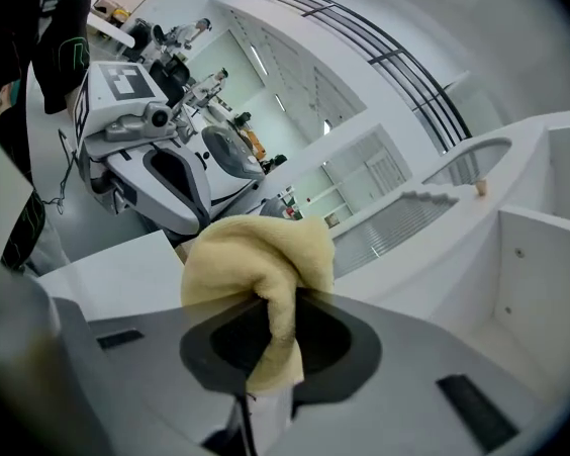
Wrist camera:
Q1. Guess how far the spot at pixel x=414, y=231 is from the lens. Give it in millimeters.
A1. Approx. 193 mm.

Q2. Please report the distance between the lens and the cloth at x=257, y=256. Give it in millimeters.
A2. Approx. 94 mm.

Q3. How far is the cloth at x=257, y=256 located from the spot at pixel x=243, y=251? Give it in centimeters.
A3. Approx. 1.0 cm.

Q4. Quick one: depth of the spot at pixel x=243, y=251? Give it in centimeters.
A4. Approx. 9.5 cm.

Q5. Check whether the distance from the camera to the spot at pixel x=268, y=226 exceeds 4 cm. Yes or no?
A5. Yes.

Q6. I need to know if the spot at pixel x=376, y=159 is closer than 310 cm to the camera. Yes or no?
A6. Yes.

